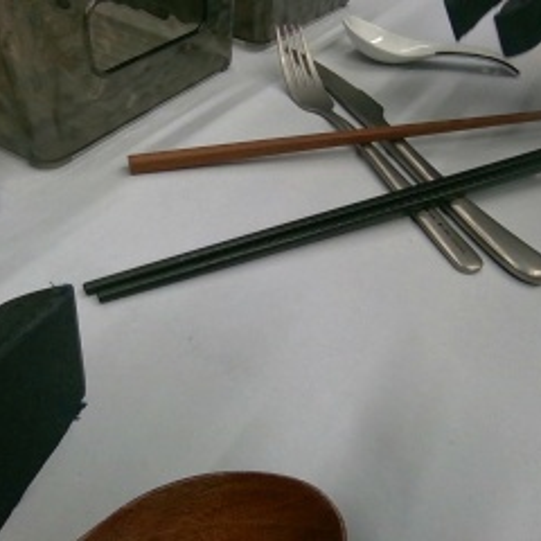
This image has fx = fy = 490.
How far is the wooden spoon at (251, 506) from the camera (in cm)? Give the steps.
Physical span ≈ 5.0 cm
Opposite edges: (125, 506), (332, 506)
Apparent span = 332 − 125 = 207 px
Distance from the camera = focal length × physical span / apparent span = 490 × 5.0 / 207 = 11.8 cm
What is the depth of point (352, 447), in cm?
14.5
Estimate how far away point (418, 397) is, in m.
0.158
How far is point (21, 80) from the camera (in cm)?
18.8
